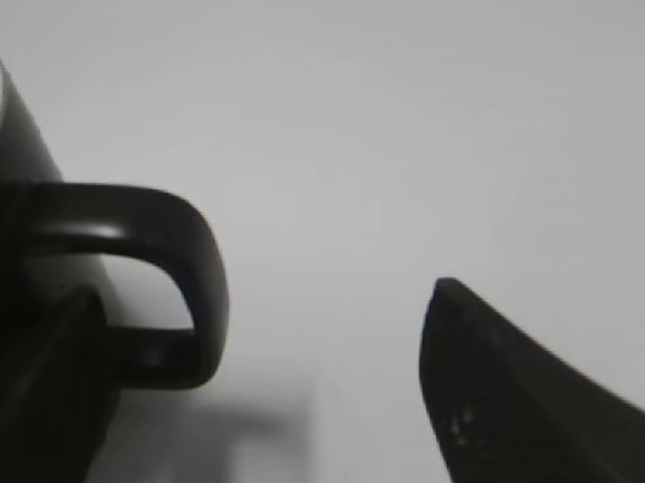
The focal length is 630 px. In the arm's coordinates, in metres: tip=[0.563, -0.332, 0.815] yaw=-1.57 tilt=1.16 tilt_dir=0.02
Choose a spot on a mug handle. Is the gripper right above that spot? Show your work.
Mug handle: pixel (162, 292)
Where the gripper would land: (275, 424)
Offset right in the picture ≈ -0.030 m
Offset up in the picture ≈ 0.039 m
Picture right, in the arm's axes = (cos(yaw), sin(yaw)) = (cos(-1.57), sin(-1.57)) = (0.001, -1.000)
Picture up, in the arm's axes = (-sin(yaw), cos(yaw)) = (1.000, 0.001)
Move = offset right × picture right + offset up × picture up = -0.030 × (0.001, -1.000) + 0.039 × (1.000, 0.001) = (0.039, 0.030) m
Target = tip + move = (0.563, -0.332) + (0.039, 0.030) = (0.602, -0.302) m
Distance to move = √(0.039² + 0.030²) = 0.049 m
Lined up (within 0.02 m)? 0.049 ≥ 0.02, so no
